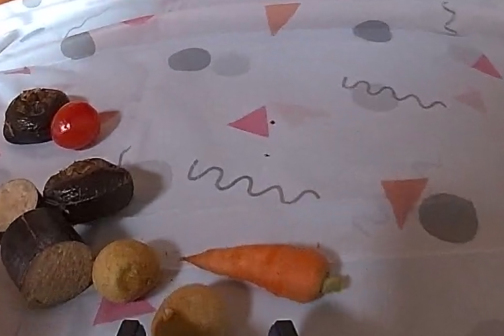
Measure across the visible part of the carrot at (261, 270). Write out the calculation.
Physical span ≈ 6.2 cm
Opposite edges: (191, 264), (345, 278)
Apparent span = √((345 - 191)² + (278 - 264)²) = 155 px
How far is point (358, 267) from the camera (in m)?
0.154
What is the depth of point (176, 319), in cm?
13.2
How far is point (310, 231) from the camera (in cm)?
16.9
